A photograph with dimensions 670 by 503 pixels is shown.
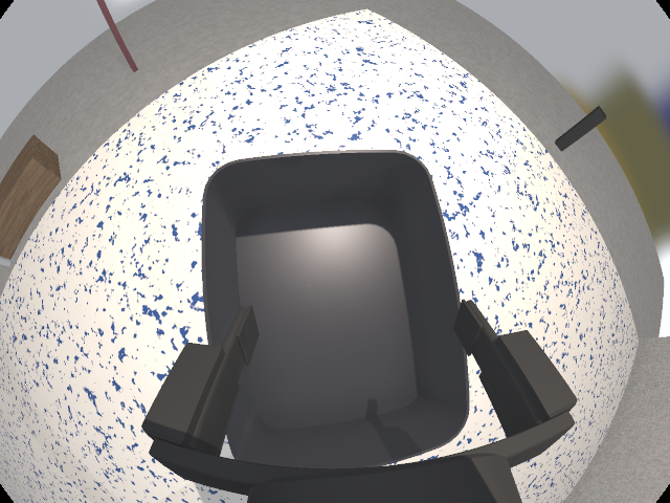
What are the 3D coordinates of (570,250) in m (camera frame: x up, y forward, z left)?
(0.001, 0.303, -0.404)

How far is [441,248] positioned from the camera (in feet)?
0.597

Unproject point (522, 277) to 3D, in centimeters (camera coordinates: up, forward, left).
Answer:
(-3.5, 27.7, -25.5)

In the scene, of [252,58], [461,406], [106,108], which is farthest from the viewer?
[106,108]

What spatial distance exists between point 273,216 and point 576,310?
1.600ft

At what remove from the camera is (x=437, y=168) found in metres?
0.296

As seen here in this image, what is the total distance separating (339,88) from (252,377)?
37.6cm

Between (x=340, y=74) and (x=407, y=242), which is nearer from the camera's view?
(x=407, y=242)

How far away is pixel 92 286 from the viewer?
0.686 ft

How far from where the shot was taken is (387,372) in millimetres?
230

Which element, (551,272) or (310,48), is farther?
(310,48)

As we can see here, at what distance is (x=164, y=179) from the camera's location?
251 mm

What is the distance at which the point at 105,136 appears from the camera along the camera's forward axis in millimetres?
1094

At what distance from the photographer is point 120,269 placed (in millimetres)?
220

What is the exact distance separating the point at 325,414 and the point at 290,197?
218 millimetres

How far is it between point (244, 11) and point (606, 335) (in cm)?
310.9

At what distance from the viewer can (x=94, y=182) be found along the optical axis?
0.778 feet
